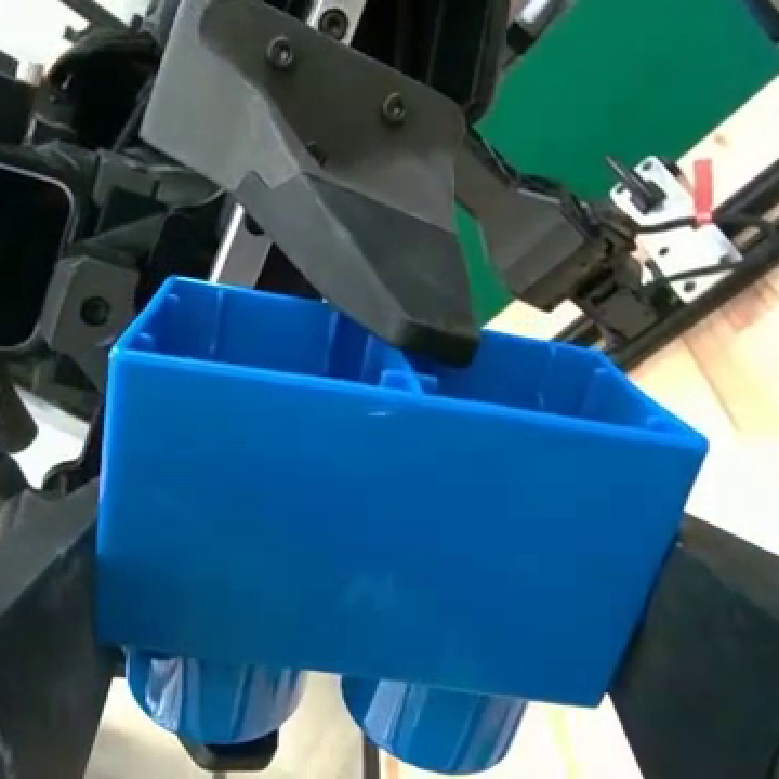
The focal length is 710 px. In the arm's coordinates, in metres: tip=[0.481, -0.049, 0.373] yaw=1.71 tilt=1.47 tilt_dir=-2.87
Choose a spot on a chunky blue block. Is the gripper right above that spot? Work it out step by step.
Chunky blue block: pixel (392, 518)
Going straight down, the gripper lands at: (363, 503)
Error right in the image ≈ 0.016 m
Error up in the image ≈ -0.025 m
Image right, in the arm's axes = (cos(yaw), sin(yaw)) = (cos(1.71), sin(1.71)) = (-0.139, 0.990)
Image up, in the arm's axes = (-sin(yaw), cos(yaw)) = (-0.990, -0.139)
Move = error right × image right + error up × image up = 0.016 × (-0.139, 0.990) + (-0.025) × (-0.990, -0.139) = (0.023, 0.019) m
New position = tip + move = (0.481, -0.049) + (0.023, 0.019) = (0.504, -0.030) m
Distance to move = √(0.023² + 0.019²) = 0.030 m
Lined up (within 0.02 m)? 0.030 ≥ 0.02, so no
